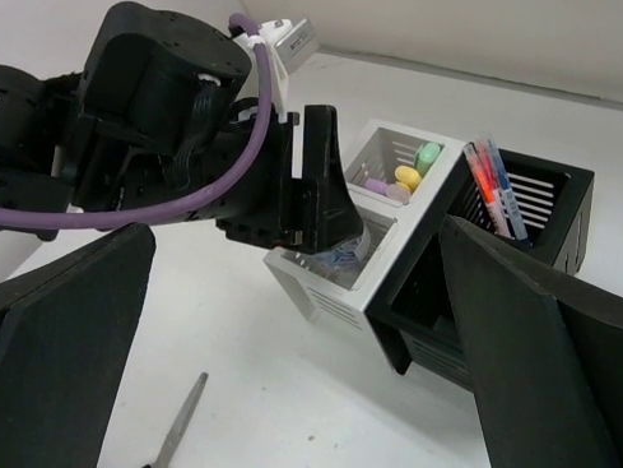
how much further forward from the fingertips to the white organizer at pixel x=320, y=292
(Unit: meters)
0.104 m

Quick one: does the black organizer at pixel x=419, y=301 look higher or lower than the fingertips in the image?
lower

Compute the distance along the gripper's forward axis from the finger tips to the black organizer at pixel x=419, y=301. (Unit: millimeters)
103 mm

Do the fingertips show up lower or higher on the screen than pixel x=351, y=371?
higher

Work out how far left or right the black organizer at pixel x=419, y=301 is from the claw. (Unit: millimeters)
96 mm to the right

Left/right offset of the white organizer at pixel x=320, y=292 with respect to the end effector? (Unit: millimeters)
12 mm to the right

